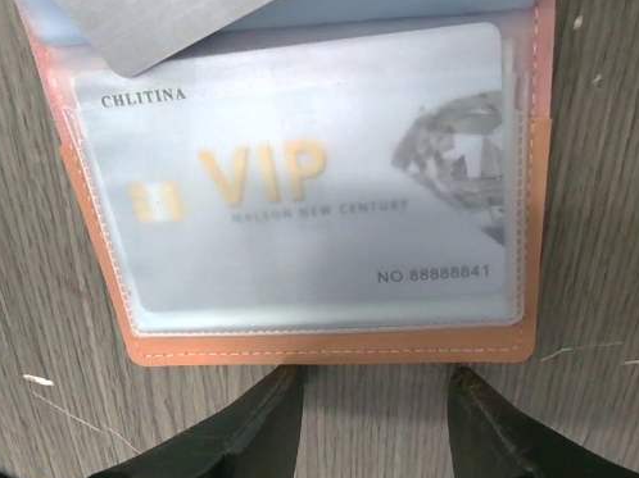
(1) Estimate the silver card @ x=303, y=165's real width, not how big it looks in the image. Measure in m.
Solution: 0.061 m
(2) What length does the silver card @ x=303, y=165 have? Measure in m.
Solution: 0.092 m
